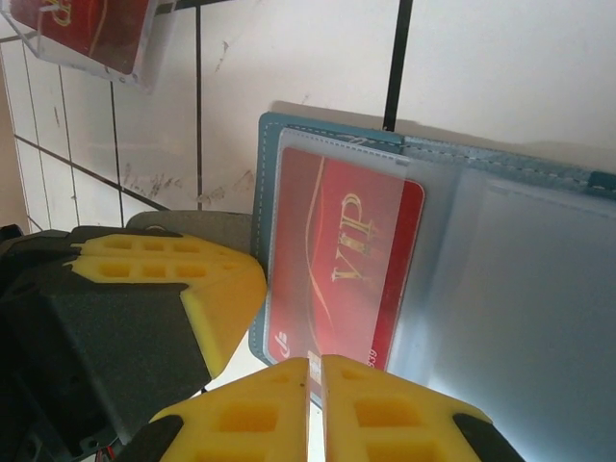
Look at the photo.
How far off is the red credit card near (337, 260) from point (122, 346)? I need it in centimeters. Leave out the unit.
6.9
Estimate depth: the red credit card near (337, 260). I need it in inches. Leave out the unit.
4.6
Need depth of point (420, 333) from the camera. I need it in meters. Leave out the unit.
0.102
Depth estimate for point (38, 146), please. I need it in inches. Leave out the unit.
14.8
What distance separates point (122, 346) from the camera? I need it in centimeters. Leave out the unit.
11.1
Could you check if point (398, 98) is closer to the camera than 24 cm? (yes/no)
Yes
